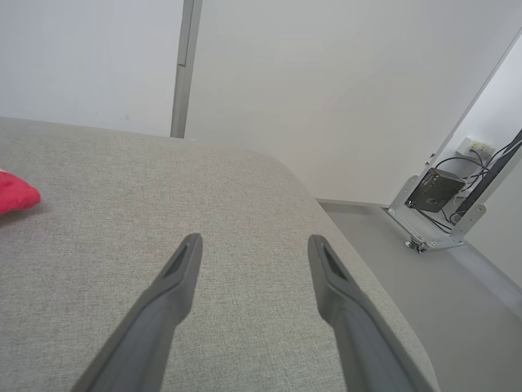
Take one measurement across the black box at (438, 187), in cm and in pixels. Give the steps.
Real size ≈ 20.2 cm
Opposite edges: (423, 209), (450, 172)
Apparent size = √((450 - 423)² + (209 - 172)²) = 46 px
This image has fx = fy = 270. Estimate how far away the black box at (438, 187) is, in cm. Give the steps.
Distance from the camera = focal length · real size / apparent size = 270 · 20.2 / 46 = 118.6 cm
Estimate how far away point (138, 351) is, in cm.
6.3
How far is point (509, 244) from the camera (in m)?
0.914
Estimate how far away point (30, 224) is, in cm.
22.8
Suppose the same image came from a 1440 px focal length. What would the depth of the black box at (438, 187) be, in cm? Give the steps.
Distance from the camera = focal length · real size / apparent size = 1440 · 20.2 / 46 = 632.3 cm
